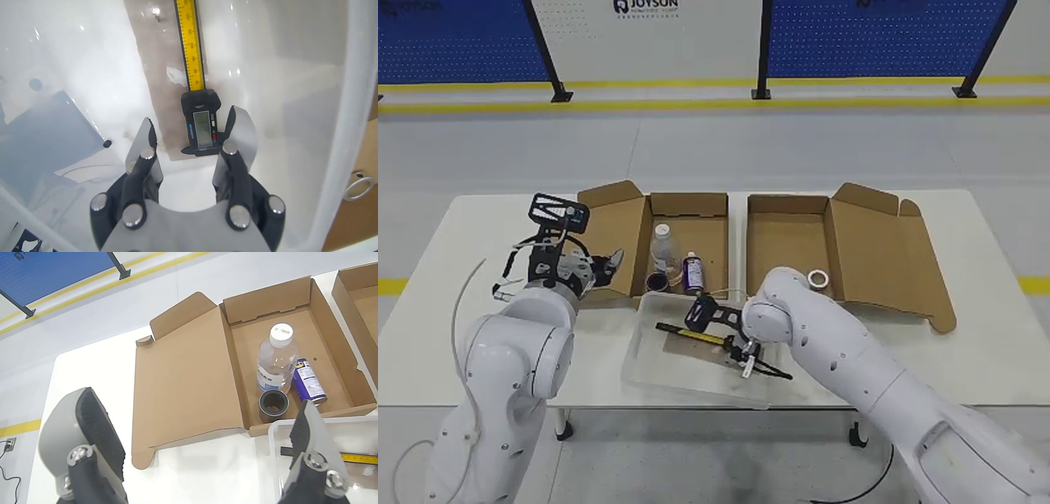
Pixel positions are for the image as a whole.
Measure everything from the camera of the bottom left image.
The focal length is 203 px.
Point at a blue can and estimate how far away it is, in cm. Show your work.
Position in the image: (309, 380)
Endpoints: (294, 388), (316, 377)
Size in pixels = √((316 - 294)² + (388 - 377)²) = 25 px
Actual size ≈ 4.4 cm
Depth = focal length · actual size / size in pixels = 203 · 4.4 / 25 = 35.7 cm
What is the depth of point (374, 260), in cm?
146.5
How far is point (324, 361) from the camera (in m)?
0.424
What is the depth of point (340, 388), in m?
0.394
